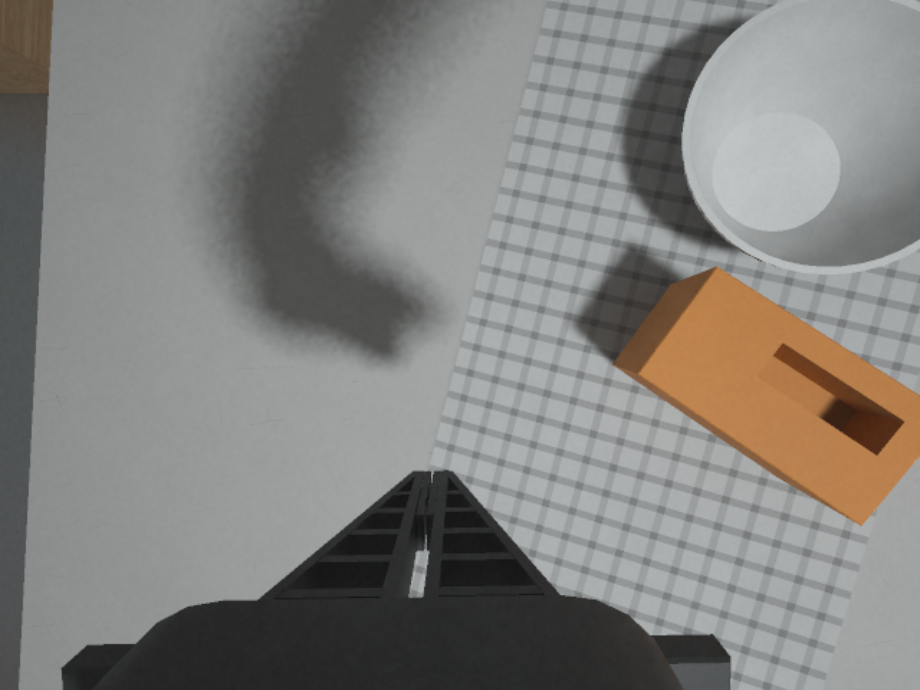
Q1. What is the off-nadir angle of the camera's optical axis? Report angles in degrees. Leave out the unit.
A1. 9

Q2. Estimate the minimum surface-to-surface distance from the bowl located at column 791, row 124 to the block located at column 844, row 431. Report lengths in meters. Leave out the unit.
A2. 0.016

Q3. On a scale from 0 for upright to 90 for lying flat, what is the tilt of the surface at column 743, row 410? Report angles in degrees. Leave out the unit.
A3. 90

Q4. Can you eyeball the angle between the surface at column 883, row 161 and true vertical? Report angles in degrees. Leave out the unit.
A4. 31

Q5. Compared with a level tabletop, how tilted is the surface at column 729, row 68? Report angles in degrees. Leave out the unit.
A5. 67

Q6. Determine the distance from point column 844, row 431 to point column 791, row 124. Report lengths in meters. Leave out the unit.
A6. 0.157

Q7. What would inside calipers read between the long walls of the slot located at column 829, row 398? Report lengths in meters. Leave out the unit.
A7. 0.017

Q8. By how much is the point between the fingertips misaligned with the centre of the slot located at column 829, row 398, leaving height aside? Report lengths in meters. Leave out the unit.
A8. 0.150

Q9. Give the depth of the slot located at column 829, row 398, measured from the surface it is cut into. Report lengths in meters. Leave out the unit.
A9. 0.028

